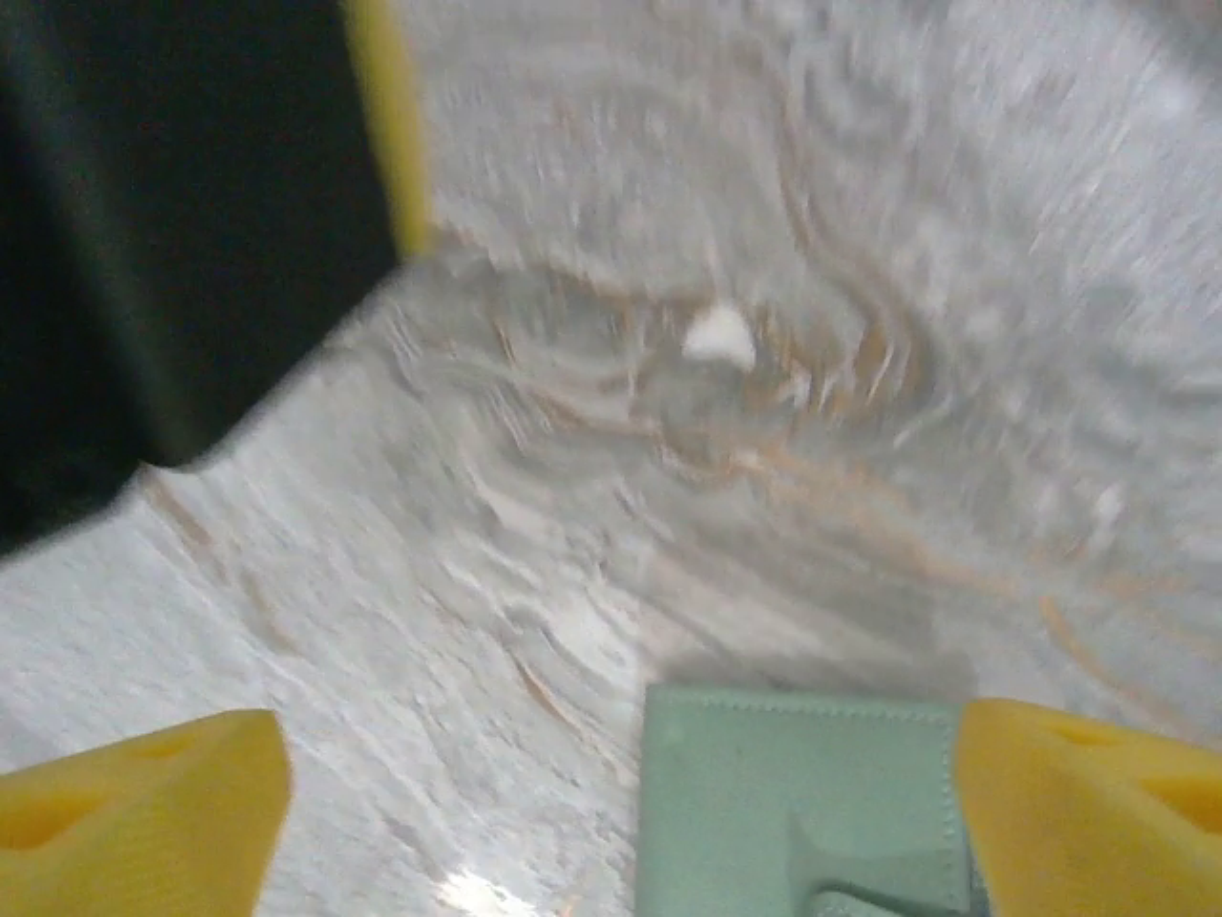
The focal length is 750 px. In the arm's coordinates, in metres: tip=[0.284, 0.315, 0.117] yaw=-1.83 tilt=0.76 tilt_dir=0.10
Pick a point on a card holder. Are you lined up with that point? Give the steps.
Card holder: at (802, 805)
Going straight down, the gripper lands at: (751, 698)
Error right in the picture ≈ 0.012 m
Error up in the picture ≈ -0.026 m
Picture right, in the arm's axes = (cos(yaw), sin(yaw)) = (cos(-1.83), sin(-1.83)) = (-0.256, -0.967)
Picture up, in the arm's axes = (-sin(yaw), cos(yaw)) = (0.967, -0.256)
Move = error right * picture right + error up * picture up = 0.012 * (-0.256, -0.967) + (-0.026) * (0.967, -0.256) = (-0.028, -0.005) m
New position = tip + move = (0.284, 0.315) + (-0.028, -0.005) = (0.256, 0.310) m
Length of the move = sqrt((-0.028)^2 + (-0.005)^2) = 0.028 m
Lined up (within 0.02 m)? 0.028 >= 0.02, so no
